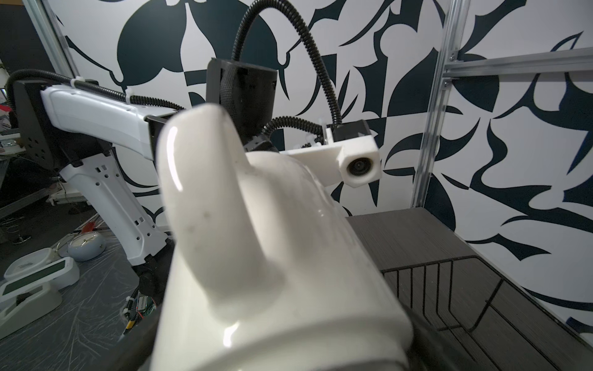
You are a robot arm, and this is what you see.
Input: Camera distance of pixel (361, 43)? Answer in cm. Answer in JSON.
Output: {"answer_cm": 57.1}
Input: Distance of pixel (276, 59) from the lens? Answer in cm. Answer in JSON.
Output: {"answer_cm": 57.6}
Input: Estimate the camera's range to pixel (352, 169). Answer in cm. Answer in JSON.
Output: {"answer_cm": 17.3}
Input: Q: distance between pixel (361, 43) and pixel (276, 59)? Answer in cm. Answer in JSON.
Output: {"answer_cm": 24.0}
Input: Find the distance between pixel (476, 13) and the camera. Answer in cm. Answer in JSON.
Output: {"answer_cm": 51.2}
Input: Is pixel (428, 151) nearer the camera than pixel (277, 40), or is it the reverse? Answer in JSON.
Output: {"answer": "pixel (277, 40)"}
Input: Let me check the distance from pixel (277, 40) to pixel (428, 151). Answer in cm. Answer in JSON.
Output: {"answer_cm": 57.1}
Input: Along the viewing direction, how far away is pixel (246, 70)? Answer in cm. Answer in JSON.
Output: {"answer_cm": 18.1}
